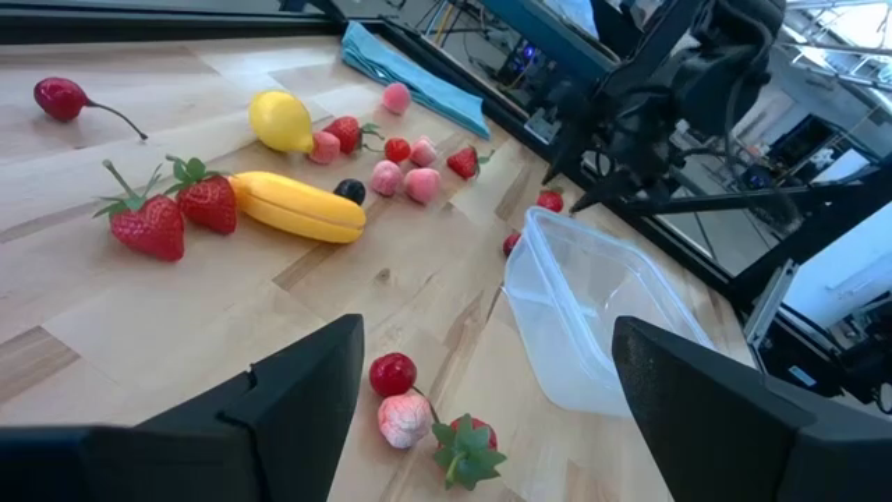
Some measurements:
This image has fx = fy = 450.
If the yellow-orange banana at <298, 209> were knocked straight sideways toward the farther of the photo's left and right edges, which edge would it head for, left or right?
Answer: Right
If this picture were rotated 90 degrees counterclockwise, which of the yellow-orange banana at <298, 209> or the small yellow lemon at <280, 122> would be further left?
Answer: The small yellow lemon
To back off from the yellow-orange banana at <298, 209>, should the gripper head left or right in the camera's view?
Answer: Right
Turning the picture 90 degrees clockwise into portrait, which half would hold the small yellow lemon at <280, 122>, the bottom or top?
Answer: Top
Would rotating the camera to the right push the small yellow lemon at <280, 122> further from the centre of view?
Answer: Yes
